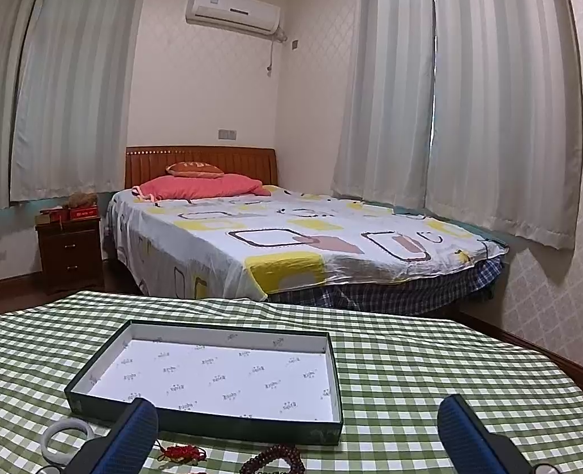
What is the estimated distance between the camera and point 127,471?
72mm

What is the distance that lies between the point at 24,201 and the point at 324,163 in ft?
7.47

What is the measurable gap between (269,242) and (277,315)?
315mm

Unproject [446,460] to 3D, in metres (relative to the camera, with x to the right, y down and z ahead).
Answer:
(0.170, 0.232, 0.289)

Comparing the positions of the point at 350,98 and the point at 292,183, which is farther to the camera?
the point at 292,183

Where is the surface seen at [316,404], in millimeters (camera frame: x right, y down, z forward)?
(31, 203, 389)

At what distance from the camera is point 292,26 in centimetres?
289.3

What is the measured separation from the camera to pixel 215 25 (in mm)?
2618

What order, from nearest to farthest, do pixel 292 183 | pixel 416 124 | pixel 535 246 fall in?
pixel 535 246 → pixel 416 124 → pixel 292 183

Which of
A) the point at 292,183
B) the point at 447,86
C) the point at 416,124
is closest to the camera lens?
the point at 447,86

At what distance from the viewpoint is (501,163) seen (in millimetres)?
1470

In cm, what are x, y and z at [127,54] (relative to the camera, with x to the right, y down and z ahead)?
(-119.3, -142.6, 213.2)

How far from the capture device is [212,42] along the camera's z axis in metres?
2.66

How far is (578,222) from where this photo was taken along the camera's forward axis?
1.23 meters

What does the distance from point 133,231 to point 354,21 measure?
2040 mm

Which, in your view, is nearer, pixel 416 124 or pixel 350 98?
pixel 416 124

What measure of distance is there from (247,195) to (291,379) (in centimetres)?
215.1

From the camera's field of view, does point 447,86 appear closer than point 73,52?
Yes

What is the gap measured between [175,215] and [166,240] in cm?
30.0

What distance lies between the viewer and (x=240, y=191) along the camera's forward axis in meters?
2.44

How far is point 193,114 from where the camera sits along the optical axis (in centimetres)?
272.0

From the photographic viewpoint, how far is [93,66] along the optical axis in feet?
6.65

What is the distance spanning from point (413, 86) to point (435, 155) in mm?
449
